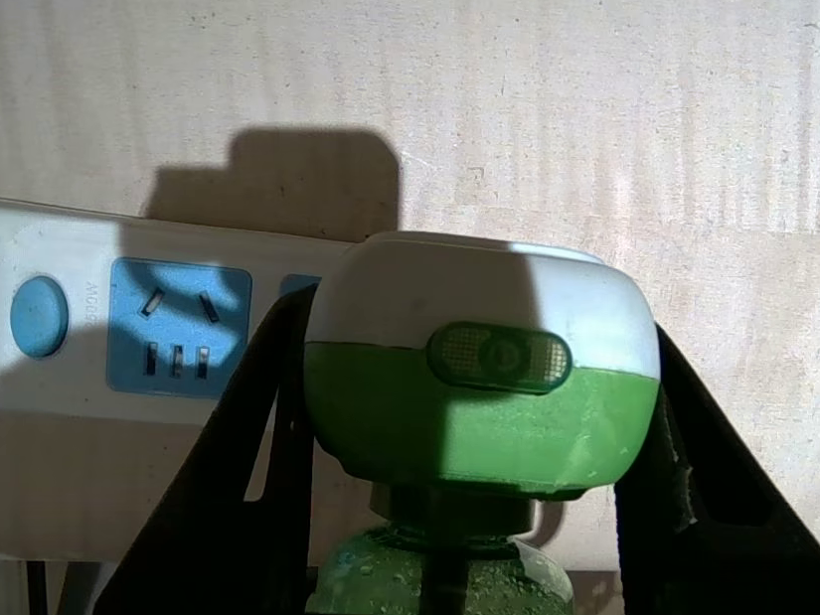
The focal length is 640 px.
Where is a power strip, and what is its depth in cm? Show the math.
Location: (68, 312)
Edges: (103, 417), (120, 217)
Apparent size = √((120 − 103)² + (417 − 217)²) = 201 px
Actual size ≈ 5.4 cm
Distance from the camera = focal length × actual size / apparent size = 640 × 5.4 / 201 = 17.2 cm
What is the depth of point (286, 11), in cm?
17.9
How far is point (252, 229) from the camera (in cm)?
19.1
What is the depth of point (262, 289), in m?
0.171
